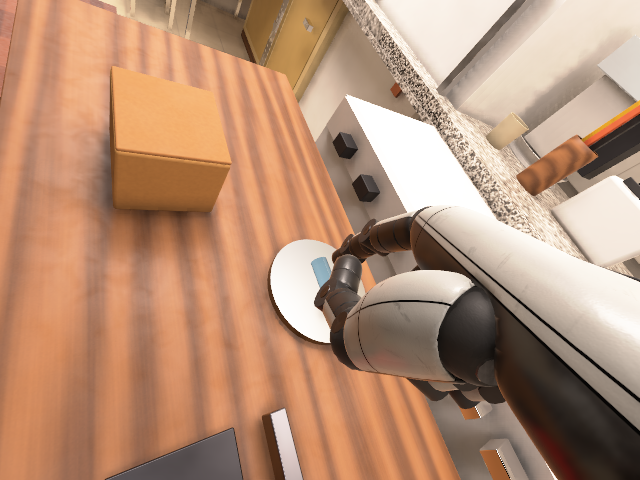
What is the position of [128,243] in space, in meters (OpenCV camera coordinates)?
(-0.230, 0.004, 0.354)

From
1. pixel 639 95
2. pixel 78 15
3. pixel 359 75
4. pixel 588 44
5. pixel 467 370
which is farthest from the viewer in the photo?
pixel 359 75

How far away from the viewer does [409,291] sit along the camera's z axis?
0.107 metres

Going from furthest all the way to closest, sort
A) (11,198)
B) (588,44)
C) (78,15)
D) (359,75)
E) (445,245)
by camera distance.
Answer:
1. (359,75)
2. (588,44)
3. (78,15)
4. (11,198)
5. (445,245)

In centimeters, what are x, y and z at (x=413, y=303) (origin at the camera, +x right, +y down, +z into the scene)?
(3.3, 2.2, 10.3)

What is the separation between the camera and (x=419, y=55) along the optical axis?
1.142 meters

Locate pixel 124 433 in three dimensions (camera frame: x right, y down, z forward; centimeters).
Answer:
(-17.6, 17.5, 26.7)

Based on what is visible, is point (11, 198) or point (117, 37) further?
point (117, 37)

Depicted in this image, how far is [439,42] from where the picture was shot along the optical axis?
3.524ft

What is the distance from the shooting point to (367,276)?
537 millimetres

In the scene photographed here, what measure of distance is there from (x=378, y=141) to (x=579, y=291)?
26.40 inches

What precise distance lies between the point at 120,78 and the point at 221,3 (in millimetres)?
2801

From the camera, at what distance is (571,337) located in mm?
67

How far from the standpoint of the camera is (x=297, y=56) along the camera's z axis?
5.688ft

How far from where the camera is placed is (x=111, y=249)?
34.1cm

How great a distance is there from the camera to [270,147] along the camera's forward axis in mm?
589

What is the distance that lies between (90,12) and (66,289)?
1.748 feet

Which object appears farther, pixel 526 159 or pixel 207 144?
pixel 526 159

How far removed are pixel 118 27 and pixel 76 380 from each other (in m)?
0.607

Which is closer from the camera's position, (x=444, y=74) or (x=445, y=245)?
(x=445, y=245)

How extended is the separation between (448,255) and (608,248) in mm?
1049

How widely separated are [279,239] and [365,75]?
47.62 inches

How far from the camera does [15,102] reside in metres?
0.374
